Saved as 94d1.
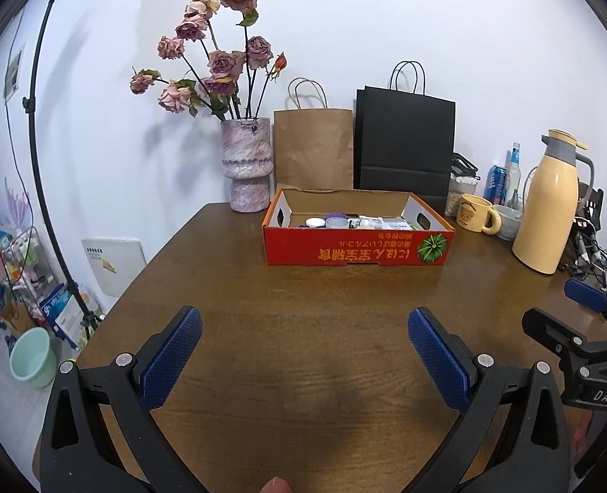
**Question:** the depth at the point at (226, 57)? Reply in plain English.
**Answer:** The point at (226, 57) lies at roughly 341 mm from the camera.

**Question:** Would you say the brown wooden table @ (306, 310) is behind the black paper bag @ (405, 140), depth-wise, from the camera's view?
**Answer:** no

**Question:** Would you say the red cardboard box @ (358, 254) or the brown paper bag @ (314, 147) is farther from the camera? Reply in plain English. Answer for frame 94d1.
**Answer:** Of the red cardboard box @ (358, 254) and the brown paper bag @ (314, 147), the camera is farther from the brown paper bag.

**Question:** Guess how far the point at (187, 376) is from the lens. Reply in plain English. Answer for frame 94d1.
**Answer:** In camera coordinates, the point at (187, 376) has a depth of 211 mm.

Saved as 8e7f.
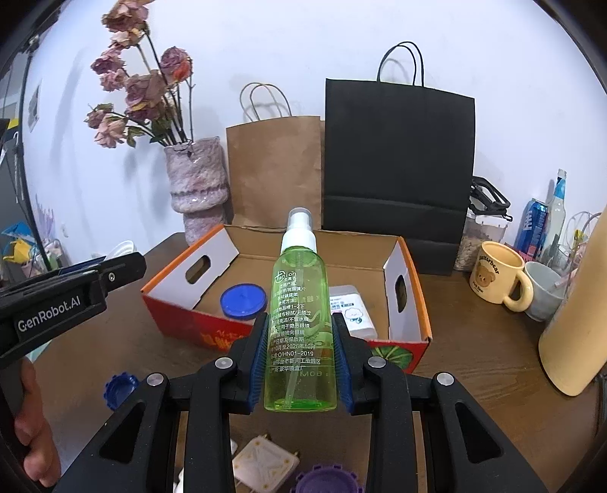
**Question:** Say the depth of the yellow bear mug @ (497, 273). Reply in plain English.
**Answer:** By my estimate, the yellow bear mug @ (497, 273) is 272 mm from the camera.

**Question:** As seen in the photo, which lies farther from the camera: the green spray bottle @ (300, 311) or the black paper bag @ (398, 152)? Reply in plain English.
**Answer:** In terms of distance to the camera, between the green spray bottle @ (300, 311) and the black paper bag @ (398, 152) the larger belongs to the black paper bag.

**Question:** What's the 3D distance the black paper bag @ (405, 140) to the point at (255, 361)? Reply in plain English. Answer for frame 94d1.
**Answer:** The distance of the black paper bag @ (405, 140) from the point at (255, 361) is about 550 mm.

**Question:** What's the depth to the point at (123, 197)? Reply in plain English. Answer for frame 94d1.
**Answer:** The distance from the camera to the point at (123, 197) is 701 mm.

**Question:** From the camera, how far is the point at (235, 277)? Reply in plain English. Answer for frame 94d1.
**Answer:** The point at (235, 277) has a depth from the camera of 371 mm.

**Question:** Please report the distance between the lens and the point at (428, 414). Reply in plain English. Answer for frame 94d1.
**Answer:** The distance from the camera to the point at (428, 414) is 171 mm.

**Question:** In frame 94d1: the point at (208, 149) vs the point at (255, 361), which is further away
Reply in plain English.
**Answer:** Of the pair the point at (208, 149) and the point at (255, 361), the one farther out is the point at (208, 149).

